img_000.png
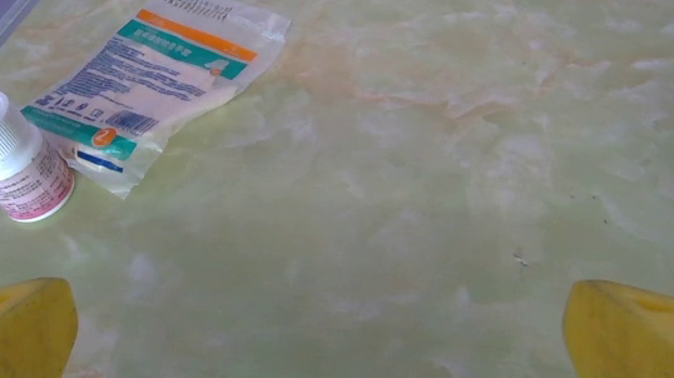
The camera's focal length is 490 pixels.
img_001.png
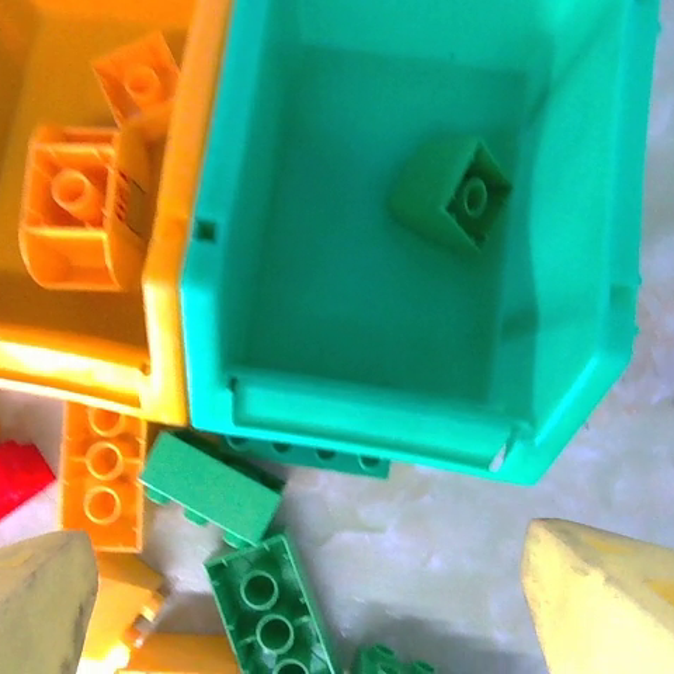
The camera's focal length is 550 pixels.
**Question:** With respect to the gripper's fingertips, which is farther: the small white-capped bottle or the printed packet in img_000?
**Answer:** the printed packet

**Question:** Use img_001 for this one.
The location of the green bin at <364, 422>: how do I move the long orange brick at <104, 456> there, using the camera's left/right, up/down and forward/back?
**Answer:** right: 95 mm; up: 17 mm; back: 23 mm

